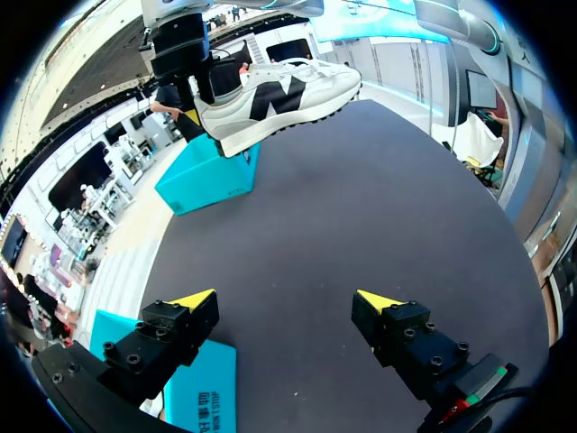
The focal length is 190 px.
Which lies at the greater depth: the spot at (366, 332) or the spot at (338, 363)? the spot at (338, 363)
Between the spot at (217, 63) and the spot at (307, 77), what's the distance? I'd say 13.9 centimeters.
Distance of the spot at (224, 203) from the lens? About 54.6 centimeters from the camera.
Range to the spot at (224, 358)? I'd estimate 22.5 centimeters.
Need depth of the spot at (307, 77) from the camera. About 23.6 centimeters.
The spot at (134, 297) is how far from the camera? Around 145.0 centimeters.
